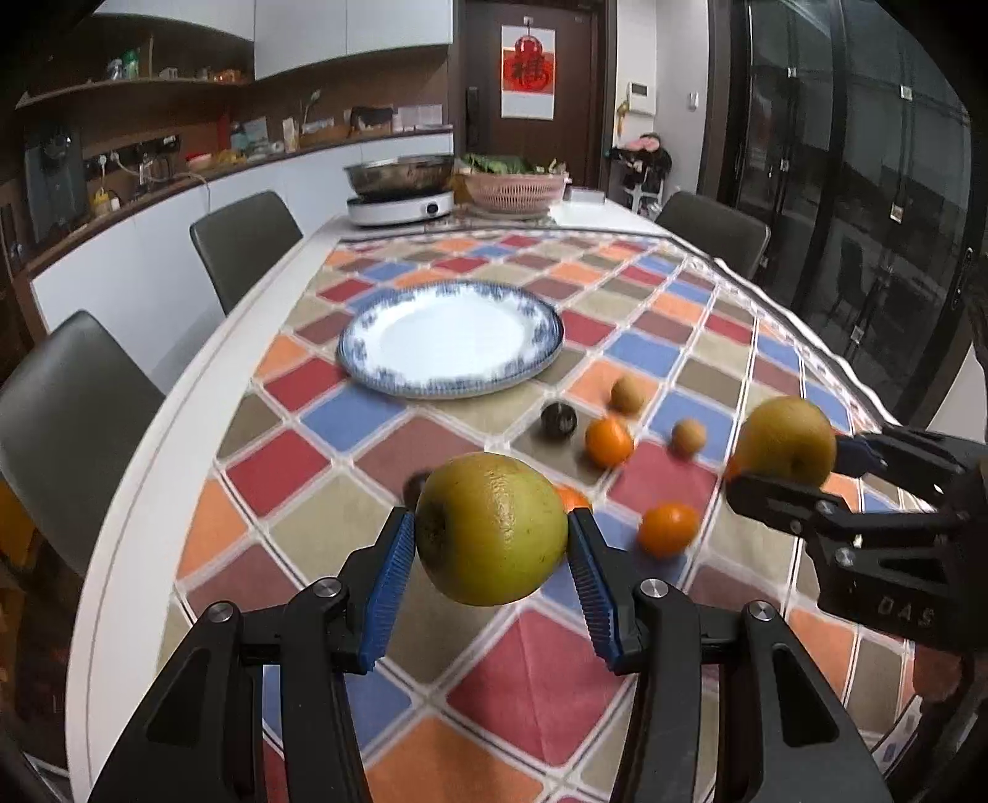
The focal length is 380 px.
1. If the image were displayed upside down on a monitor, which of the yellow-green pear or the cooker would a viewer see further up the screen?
the yellow-green pear
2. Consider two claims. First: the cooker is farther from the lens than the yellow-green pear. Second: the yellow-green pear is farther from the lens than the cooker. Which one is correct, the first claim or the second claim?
the first claim
